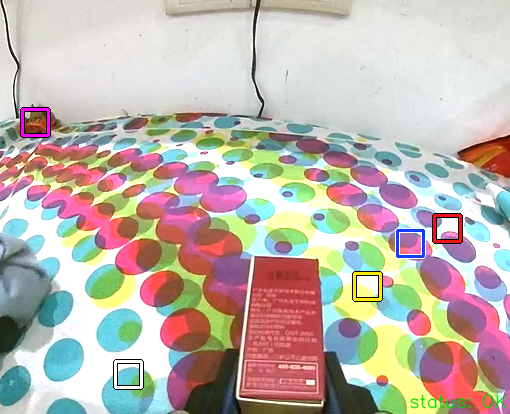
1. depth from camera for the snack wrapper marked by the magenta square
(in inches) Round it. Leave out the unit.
14
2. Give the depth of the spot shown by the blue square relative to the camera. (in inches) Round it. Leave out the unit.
7
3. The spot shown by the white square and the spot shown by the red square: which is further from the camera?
spot shown by the red square
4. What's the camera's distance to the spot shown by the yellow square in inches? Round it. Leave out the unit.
6
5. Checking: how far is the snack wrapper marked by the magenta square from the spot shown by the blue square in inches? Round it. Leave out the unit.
18
